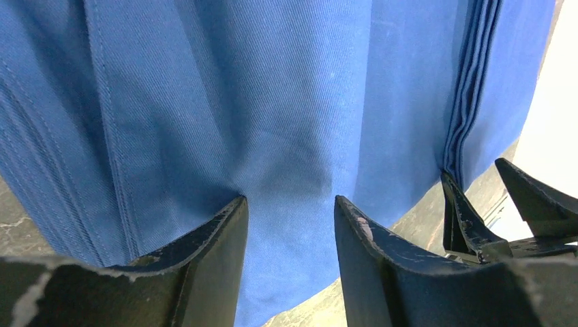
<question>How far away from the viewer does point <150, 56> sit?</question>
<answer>about 11 cm</answer>
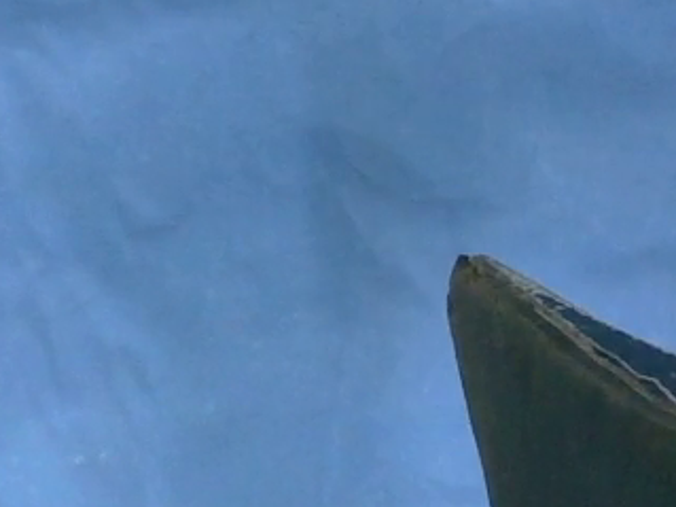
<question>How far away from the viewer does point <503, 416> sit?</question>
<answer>about 13 cm</answer>
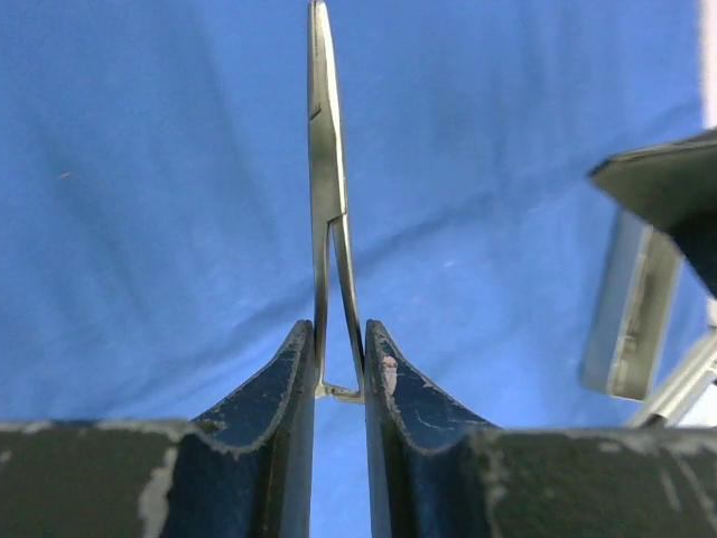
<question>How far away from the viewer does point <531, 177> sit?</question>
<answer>about 38 cm</answer>
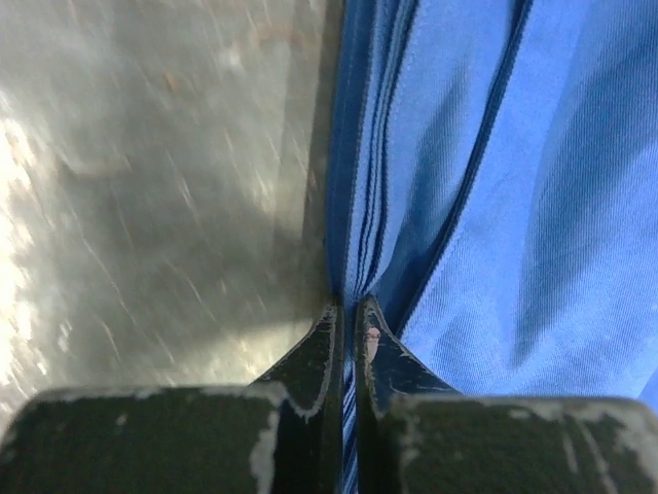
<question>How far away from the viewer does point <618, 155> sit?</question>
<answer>about 15 cm</answer>
